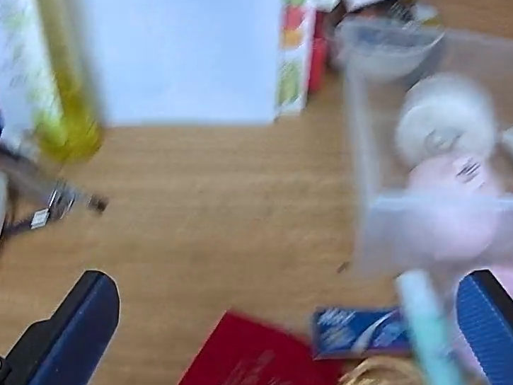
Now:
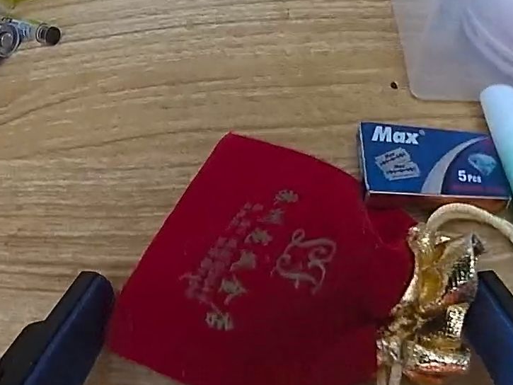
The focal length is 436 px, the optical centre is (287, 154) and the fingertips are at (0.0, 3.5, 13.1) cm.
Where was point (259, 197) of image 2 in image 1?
[249, 355]
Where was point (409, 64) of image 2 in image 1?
[353, 255]
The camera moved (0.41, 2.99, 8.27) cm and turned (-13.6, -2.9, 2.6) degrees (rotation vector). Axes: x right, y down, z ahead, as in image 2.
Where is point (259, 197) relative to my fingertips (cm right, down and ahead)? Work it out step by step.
In image 1: (249, 355)
Lens distortion: too large to triangulate
Depth ≈ 12.1 cm
Right of the camera = (x - centre x) * depth / focal length = (259 - 287) * 12.1 / 436 = -0.8 cm
Down from the camera = (y - centre y) * depth / focal length = (197 - 154) * 12.1 / 436 = 1.2 cm
Offset = (right, down, depth) - fingertips = (-0.8, 1.2, 12.1) - (0.0, 3.5, 13.1) = (-0.8, -2.3, -1.0) cm
Between the fingers? no
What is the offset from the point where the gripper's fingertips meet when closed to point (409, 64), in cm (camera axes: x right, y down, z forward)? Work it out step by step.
In image 1: (353, 255)
Lens distortion: too large to triangulate
Depth ≈ 15.1 cm
Right of the camera ≈ 4.4 cm
Down from the camera ≈ -3.3 cm
Offset = (right, down, depth) - fingertips = (4.4, -3.3, 15.1) - (0.0, 3.5, 13.1) = (4.4, -6.8, 2.0) cm
Between the fingers? no
